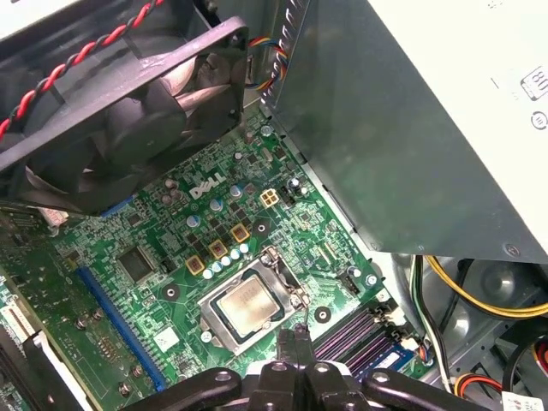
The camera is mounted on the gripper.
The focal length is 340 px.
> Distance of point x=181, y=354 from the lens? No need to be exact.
Around 22 cm.
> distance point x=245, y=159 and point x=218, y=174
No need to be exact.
Around 2 cm.
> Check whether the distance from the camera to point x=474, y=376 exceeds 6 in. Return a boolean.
True
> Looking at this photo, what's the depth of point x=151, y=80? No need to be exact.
Around 10 cm.
